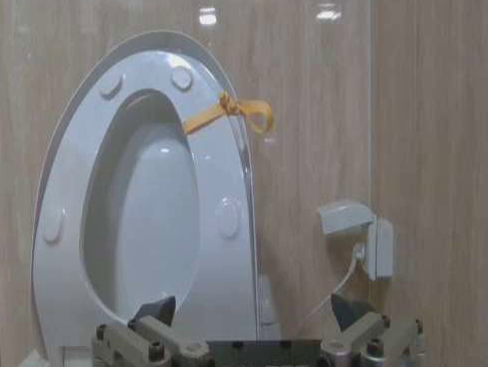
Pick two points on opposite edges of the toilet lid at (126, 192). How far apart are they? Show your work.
Physical size ≈ 34.5 cm
Edges: (37, 201), (250, 181)
Size in the image = √((250 - 37)² + (201 - 181)²) = 214 px
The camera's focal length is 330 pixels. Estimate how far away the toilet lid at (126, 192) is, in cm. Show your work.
Depth = focal length × physical size / size in the image = 330 × 34.5 / 214 = 53.2 cm
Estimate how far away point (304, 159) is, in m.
0.803
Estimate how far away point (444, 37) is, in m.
0.483
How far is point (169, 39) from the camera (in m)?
0.561
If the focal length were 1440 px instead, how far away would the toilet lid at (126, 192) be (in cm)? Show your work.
Depth = focal length × physical size / size in the image = 1440 × 34.5 / 214 = 232.1 cm
